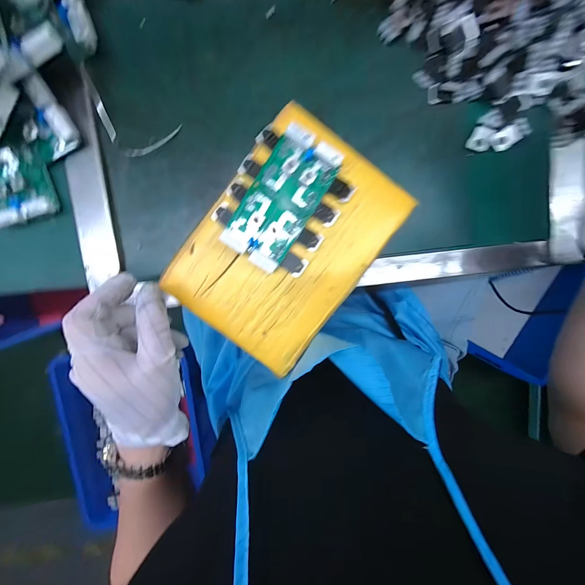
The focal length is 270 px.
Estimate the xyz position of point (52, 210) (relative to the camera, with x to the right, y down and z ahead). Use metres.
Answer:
(-0.208, -0.071, 0.244)

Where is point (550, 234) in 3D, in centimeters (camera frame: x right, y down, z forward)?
(24.3, -5.4, 24.7)

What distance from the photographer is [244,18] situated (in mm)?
239

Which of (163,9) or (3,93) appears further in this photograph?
(163,9)

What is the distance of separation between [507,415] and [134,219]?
1.160 meters

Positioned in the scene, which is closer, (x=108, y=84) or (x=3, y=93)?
(x=3, y=93)

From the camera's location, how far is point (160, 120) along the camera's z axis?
0.812 ft

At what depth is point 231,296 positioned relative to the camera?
0.240m

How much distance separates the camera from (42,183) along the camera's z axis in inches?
9.65

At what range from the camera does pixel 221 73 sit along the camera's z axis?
245 millimetres

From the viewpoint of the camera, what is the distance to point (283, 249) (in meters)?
0.228

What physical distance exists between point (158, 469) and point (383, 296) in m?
0.379

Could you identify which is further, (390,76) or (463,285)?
(463,285)

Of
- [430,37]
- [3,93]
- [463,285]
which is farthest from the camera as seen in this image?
[463,285]

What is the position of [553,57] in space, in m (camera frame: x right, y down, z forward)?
(0.222, -0.199, 0.227)

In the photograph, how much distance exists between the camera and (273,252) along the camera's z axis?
228mm

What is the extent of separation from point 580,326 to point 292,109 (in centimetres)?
32.5

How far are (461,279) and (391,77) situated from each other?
0.309 meters

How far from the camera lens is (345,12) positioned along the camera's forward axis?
0.240 metres

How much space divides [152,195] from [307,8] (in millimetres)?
212

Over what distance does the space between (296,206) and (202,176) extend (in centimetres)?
9.6

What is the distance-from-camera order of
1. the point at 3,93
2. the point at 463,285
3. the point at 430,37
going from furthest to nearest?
the point at 463,285 > the point at 430,37 > the point at 3,93

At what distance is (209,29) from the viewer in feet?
0.788
